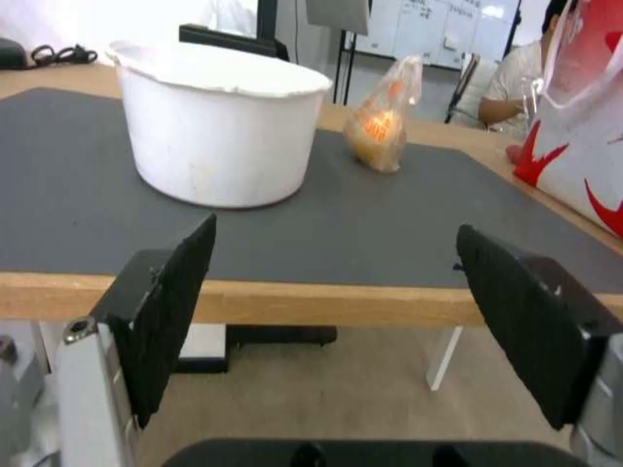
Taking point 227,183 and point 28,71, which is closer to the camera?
point 227,183

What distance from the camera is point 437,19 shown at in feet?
9.393

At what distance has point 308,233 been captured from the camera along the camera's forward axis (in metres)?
0.325

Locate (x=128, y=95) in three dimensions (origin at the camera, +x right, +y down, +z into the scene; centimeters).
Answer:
(-16.6, -9.6, 28.3)

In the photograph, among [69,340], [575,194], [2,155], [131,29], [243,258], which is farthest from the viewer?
[131,29]

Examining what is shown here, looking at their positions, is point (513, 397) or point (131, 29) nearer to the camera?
point (131, 29)

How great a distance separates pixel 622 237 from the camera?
426 millimetres

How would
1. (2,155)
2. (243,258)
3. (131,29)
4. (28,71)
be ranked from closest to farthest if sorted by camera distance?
(243,258) → (2,155) → (28,71) → (131,29)

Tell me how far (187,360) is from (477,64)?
2350 mm

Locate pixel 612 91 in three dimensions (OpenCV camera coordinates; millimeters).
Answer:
(385, -139, 399)

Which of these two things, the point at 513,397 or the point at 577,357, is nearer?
the point at 577,357

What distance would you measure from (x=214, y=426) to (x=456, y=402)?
0.951 m

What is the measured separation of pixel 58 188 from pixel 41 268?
0.339ft

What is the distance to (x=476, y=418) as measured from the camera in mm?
1245

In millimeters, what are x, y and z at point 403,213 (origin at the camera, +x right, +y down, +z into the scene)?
(116, -21, 395)

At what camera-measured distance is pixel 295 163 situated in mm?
350

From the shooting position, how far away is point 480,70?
87.30 inches

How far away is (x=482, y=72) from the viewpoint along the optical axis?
7.232ft

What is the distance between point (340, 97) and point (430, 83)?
1031 mm

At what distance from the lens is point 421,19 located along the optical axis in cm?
283.7

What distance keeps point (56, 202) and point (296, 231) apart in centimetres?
22.3

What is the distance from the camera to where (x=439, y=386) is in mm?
1330

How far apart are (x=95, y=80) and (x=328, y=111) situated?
49.6cm
